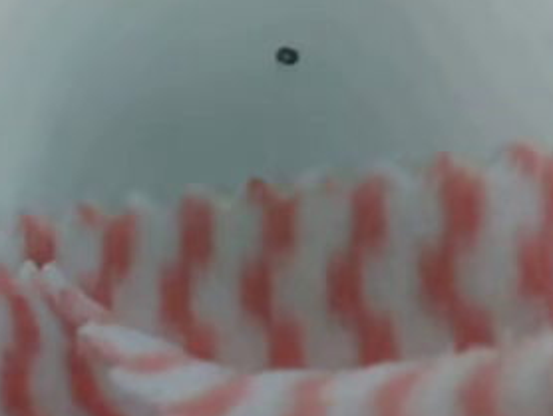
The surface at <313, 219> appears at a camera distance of 20 centimetres.
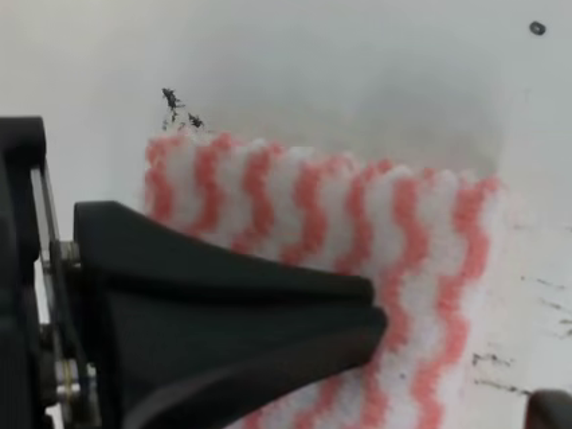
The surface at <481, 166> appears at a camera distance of 22 centimetres.
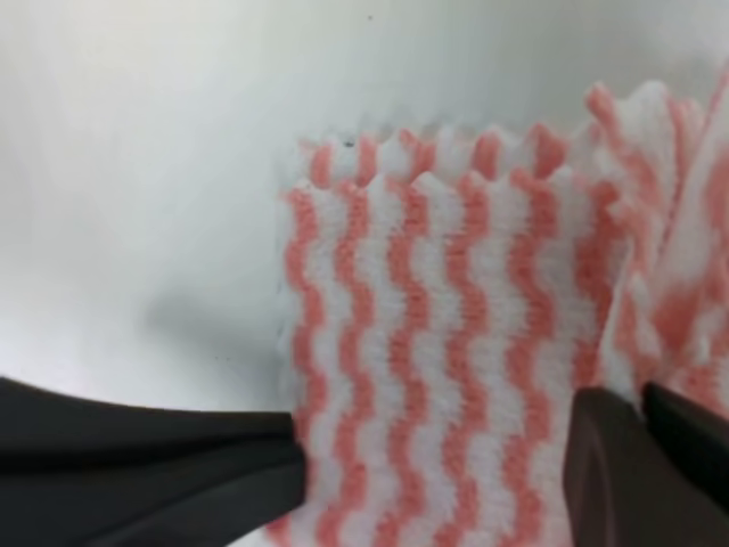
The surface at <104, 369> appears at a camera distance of 21 centimetres.
